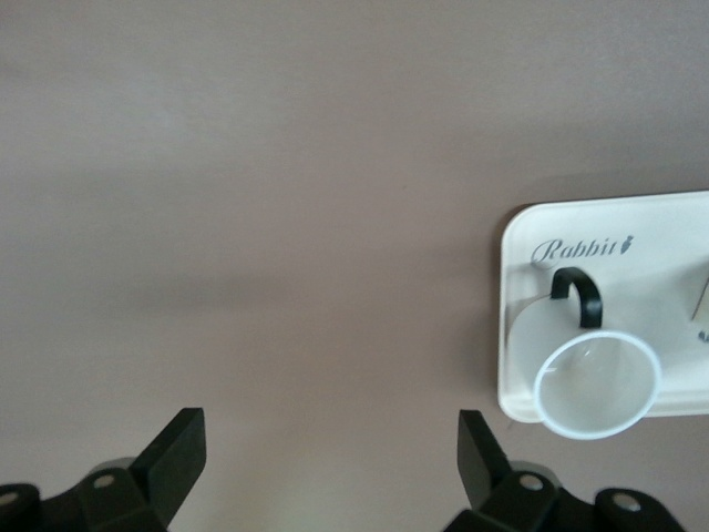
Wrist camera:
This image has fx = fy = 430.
From the jaws, how far left or right is the cup?
[a] right: 22.1 centimetres
[b] left: 22.1 centimetres
[a] right: 22.1 centimetres
By how much should the gripper move forward to bring its tips level with the cup?
[a] 21.5 centimetres
[b] 32.6 centimetres
[a] 21.5 centimetres
